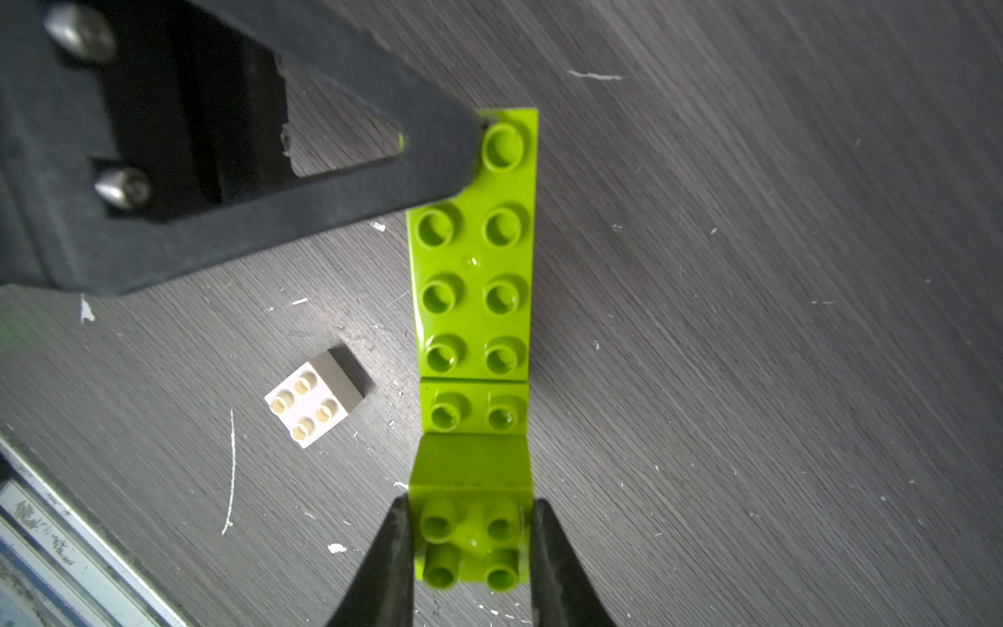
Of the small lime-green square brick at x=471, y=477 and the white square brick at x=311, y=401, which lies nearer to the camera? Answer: the small lime-green square brick
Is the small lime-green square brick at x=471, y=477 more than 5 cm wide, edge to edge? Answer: no
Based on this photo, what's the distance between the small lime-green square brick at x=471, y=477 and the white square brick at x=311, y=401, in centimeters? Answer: 11.6 cm
